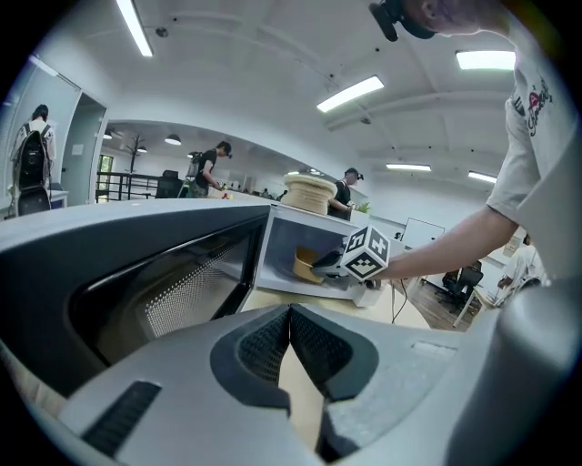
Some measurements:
Find the distance between the spot at [290, 272] and the camera. In m, please. Tell me briefly.

0.45 metres from the camera.

How much distance lies between the spot at [197, 237] and the spot at [384, 177], point to point, in m? Tell me briefly.

Estimated: 6.03 metres.

Of the spot at [289, 136] and the spot at [197, 237], which sits deeper in the scene? Answer in a sentence.

It would be the spot at [289, 136].

Need to know the nearer one: the spot at [209, 182] or the spot at [384, 177]. Answer in a sentence.

It's the spot at [209, 182].

i need the depth for the spot at [226, 146]
In m, please. Tell me briefly.

Somewhere near 1.88 metres.

How far apart, point to point, are the spot at [226, 146] and the spot at [290, 272], in m? Tell me briefly.

About 2.34 metres apart.

Range to the spot at [404, 213], in m? Tell me briefly.

Approximately 3.82 metres.

I want to know how far the spot at [209, 182] is from the spot at [289, 136]. In m, please. Tell me briefly.

~2.28 metres

